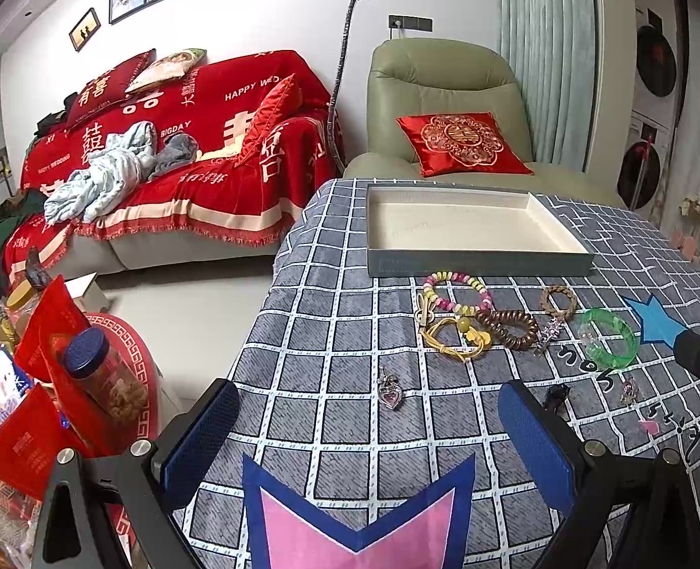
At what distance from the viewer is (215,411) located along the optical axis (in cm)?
8.9

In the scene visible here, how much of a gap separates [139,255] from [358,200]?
1.115 meters

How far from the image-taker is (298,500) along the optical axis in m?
0.159

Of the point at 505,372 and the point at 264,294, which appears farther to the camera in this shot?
the point at 264,294

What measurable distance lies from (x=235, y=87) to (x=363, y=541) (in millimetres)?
1753

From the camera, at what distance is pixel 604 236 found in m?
0.412

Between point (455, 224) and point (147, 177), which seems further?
point (147, 177)

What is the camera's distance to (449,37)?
4.455 ft

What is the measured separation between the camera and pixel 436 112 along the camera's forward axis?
115.6cm

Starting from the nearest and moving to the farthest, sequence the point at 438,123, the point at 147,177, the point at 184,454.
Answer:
the point at 184,454
the point at 438,123
the point at 147,177

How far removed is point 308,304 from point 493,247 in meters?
0.249

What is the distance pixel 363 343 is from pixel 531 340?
0.151 metres

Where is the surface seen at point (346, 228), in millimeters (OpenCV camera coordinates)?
(-5, -78, 435)

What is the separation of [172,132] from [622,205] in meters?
2.051

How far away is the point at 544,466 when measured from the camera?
0.206 ft

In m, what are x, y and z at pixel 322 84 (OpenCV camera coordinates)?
(-0.165, -1.085, 1.440)

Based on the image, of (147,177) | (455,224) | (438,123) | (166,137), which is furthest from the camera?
(166,137)

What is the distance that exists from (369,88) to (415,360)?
1.371m

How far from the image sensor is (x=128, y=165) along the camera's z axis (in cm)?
99.6

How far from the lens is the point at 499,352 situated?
0.801ft

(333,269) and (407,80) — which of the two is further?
(407,80)

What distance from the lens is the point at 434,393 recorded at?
0.719 ft

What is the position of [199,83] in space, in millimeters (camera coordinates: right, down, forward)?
(-817, -1069, 1268)
